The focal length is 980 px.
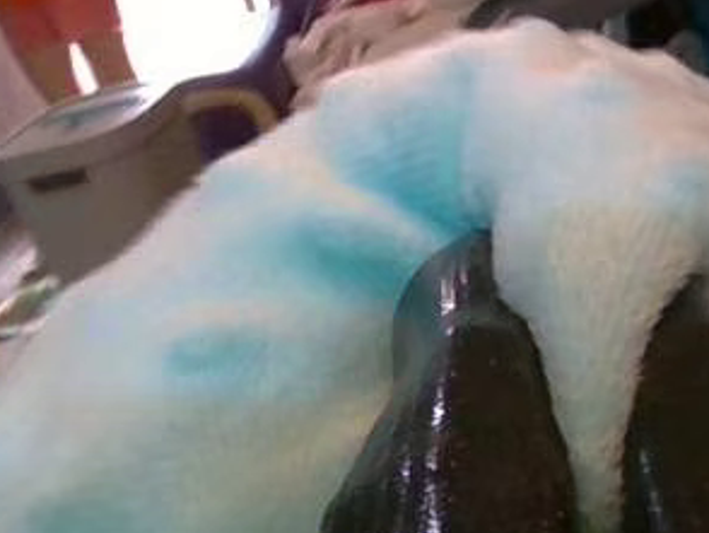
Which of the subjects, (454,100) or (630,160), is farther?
(454,100)

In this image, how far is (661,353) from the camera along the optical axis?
68mm

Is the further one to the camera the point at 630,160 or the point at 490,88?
the point at 490,88

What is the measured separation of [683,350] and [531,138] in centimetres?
3.2

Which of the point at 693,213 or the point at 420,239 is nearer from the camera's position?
the point at 693,213

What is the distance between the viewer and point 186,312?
0.108m

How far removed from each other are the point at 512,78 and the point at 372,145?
0.019 meters

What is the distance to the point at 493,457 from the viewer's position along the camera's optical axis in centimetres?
6.2

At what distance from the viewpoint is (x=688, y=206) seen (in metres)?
0.075

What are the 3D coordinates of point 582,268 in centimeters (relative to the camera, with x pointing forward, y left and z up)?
(7.2, -1.7, 0.0)

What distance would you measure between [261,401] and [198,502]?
1.1 cm

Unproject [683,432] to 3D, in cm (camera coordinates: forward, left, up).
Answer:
(6.2, -2.1, -1.1)

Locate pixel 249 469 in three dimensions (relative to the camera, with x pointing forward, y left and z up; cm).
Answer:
(9.7, 1.0, -1.9)

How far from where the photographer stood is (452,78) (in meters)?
0.114

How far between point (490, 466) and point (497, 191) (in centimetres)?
3.9

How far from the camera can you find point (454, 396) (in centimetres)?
6.5

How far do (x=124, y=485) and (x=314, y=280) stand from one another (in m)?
0.029

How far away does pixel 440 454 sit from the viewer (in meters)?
0.062

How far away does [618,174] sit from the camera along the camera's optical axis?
0.254ft

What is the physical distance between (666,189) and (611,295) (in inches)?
0.46

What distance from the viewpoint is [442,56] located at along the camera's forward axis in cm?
11.8
